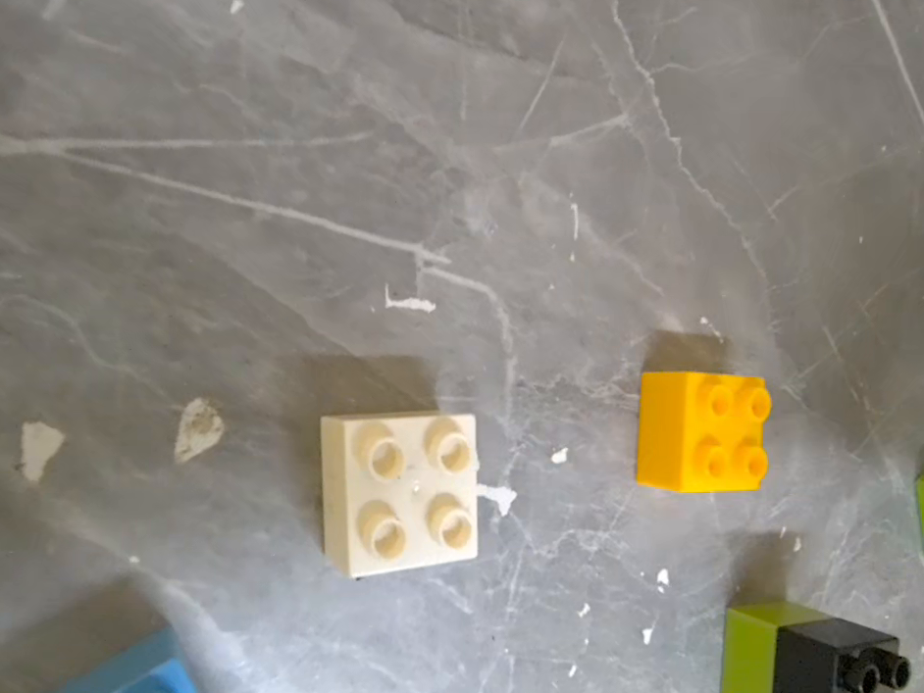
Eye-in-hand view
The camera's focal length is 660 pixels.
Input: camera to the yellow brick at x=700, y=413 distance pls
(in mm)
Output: 181 mm.
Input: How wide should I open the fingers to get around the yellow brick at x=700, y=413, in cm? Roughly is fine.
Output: 4 cm.
